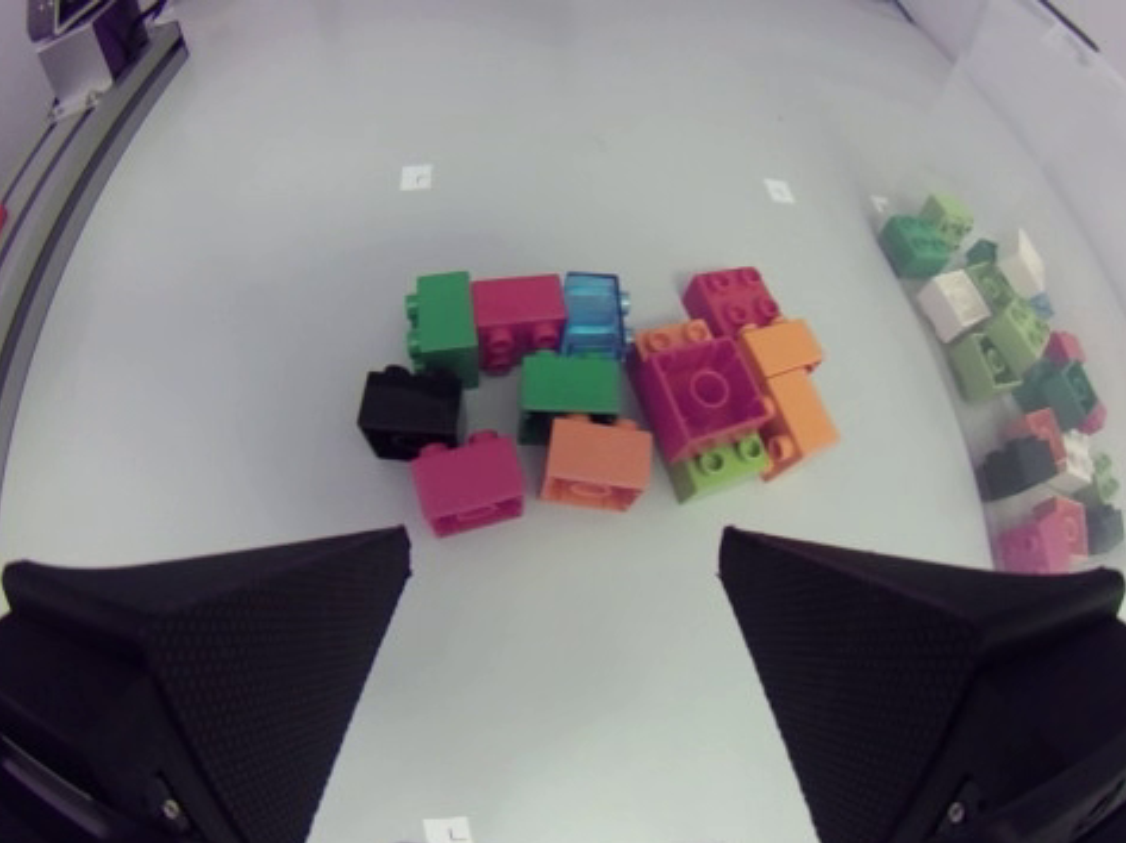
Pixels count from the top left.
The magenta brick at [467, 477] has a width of 2.9 centimetres.
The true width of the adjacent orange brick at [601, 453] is 3.1 centimetres.
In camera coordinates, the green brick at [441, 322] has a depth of 17.6 centimetres.
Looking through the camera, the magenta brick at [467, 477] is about 15.6 centimetres away.
